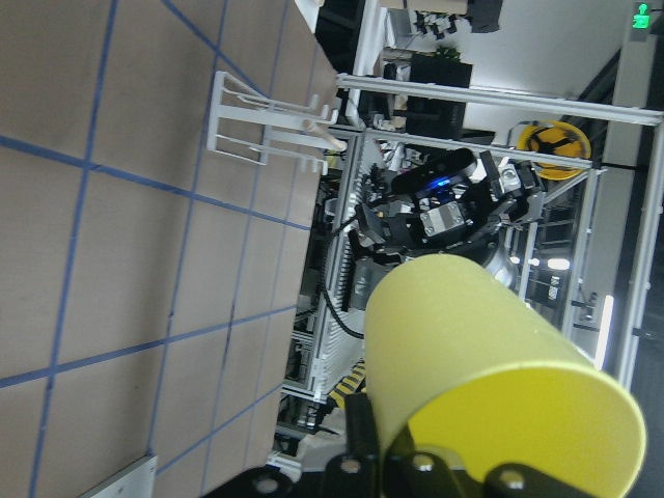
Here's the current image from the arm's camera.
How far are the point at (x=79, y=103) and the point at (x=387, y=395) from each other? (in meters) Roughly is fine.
about 0.52 m
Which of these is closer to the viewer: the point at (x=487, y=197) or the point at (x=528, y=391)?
the point at (x=528, y=391)
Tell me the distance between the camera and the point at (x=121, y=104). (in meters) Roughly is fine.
about 0.58 m
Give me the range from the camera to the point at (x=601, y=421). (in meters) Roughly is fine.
about 0.15 m
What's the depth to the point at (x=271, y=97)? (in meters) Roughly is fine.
about 1.00 m
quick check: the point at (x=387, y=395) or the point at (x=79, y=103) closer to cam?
the point at (x=387, y=395)
